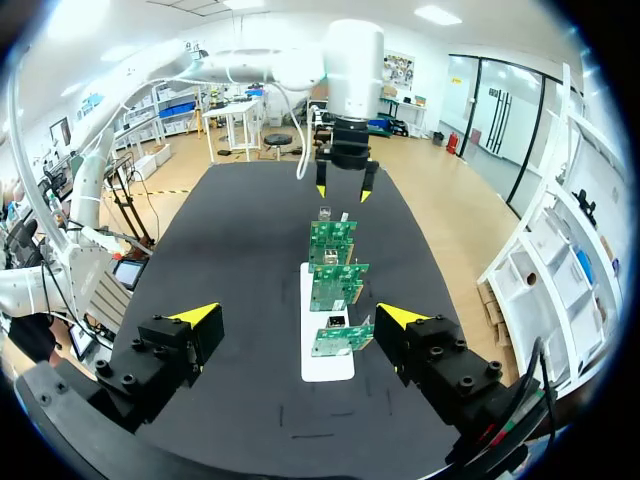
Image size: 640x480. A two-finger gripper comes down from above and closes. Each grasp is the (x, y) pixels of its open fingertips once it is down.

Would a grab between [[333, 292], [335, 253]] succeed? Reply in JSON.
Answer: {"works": true}

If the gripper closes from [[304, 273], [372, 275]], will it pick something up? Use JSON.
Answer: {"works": true}

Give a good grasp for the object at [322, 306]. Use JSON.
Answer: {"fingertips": [[305, 270], [371, 273]]}

